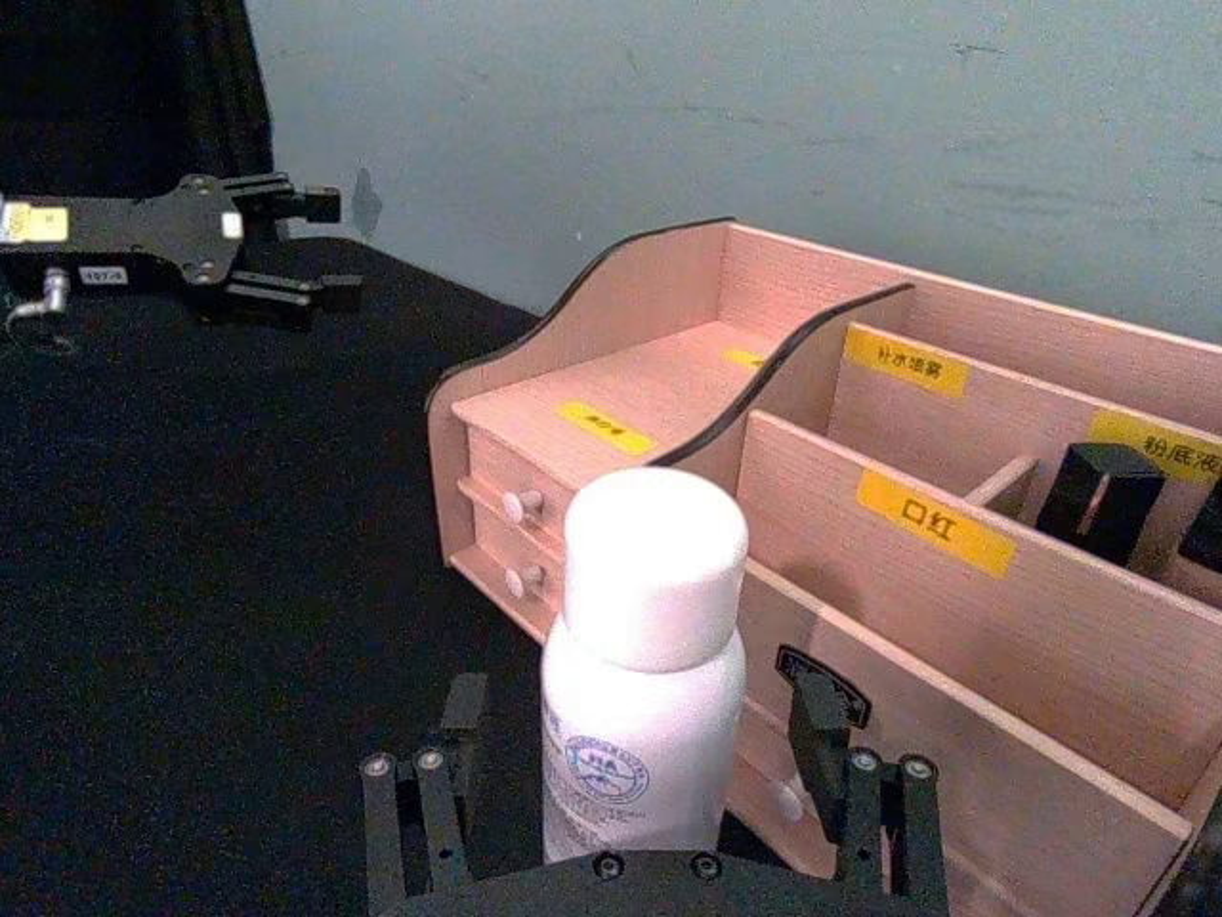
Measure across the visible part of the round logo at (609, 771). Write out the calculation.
Real span ≈ 1.8 cm
Endpoints: (575, 737), (634, 797)
Apparent span = √((634 − 575)² + (797 − 737)²) = 84 px
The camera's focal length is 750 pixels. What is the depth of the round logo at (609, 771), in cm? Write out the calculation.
Depth = focal length × real span / apparent span = 750 × 1.8 / 84 = 16.1 cm
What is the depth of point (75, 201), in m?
0.346
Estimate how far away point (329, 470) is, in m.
0.425
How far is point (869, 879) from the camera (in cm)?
11.2
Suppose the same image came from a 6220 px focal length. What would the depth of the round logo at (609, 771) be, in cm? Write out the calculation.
Depth = focal length × real span / apparent span = 6220 × 1.8 / 84 = 133.3 cm
